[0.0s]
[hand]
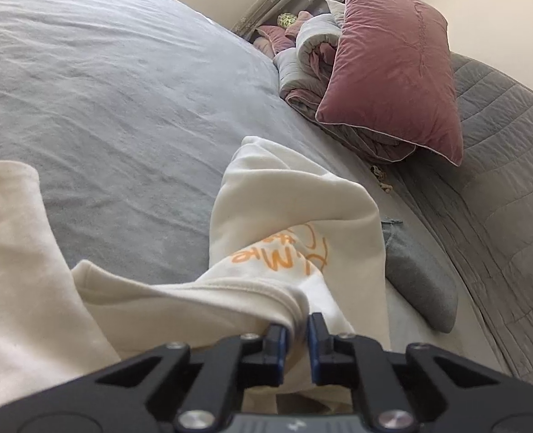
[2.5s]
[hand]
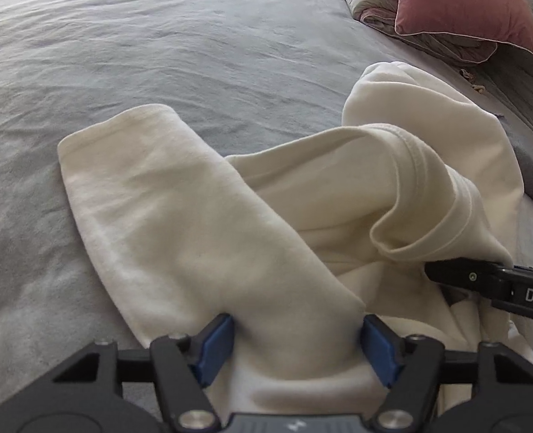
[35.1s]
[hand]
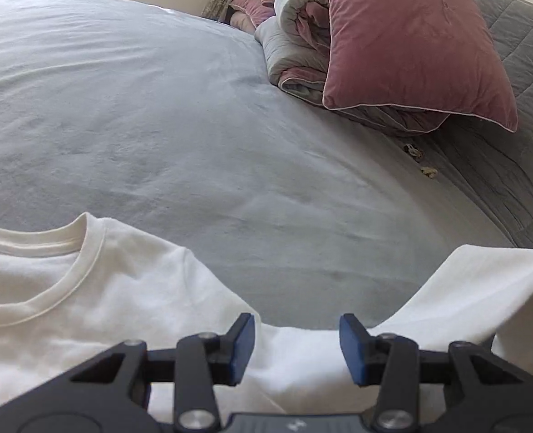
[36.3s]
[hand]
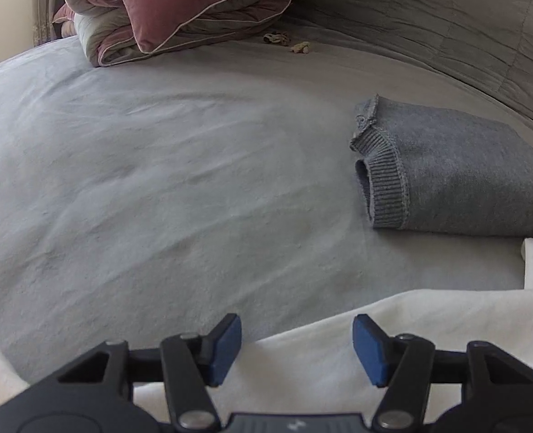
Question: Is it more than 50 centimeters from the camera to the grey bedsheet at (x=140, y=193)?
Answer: no

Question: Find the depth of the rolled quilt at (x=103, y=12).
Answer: 54.2 centimeters

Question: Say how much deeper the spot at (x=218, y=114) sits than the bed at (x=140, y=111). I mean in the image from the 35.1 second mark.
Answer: 6.7 centimeters

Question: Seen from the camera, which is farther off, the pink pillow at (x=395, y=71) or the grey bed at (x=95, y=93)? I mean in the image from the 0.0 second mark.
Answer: the pink pillow

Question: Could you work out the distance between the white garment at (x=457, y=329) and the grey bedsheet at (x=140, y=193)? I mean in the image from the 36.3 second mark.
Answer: 23.3 centimeters

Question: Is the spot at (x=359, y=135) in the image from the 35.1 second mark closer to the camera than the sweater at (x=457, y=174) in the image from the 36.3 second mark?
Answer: no

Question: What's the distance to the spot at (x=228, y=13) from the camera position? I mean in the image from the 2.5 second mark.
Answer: 49.3 centimeters

